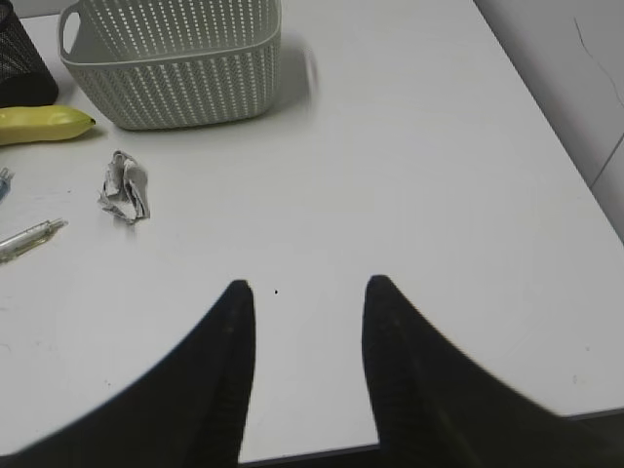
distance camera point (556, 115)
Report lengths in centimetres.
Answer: 49.5 cm
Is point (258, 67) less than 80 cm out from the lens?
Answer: yes
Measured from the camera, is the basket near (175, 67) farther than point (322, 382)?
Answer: yes
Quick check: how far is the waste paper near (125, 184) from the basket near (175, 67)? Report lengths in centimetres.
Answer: 11.3 cm
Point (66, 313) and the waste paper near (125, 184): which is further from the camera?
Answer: the waste paper near (125, 184)
